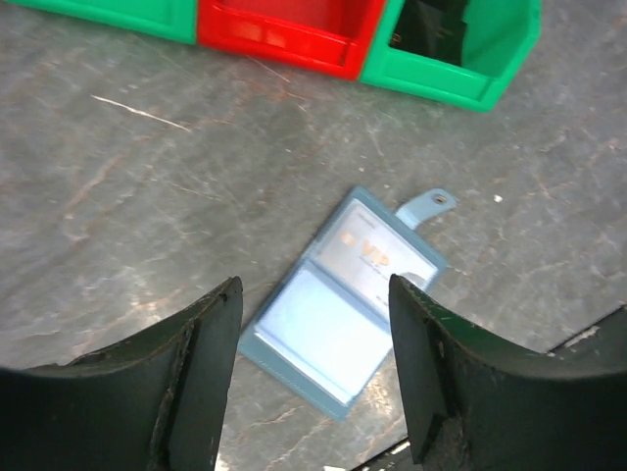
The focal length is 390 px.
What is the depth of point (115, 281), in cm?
26.6
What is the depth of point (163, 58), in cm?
28.5
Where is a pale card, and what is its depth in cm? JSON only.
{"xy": [377, 255], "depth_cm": 30.9}
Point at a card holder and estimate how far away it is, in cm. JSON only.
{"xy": [338, 314], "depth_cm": 29.5}
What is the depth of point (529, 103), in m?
0.37
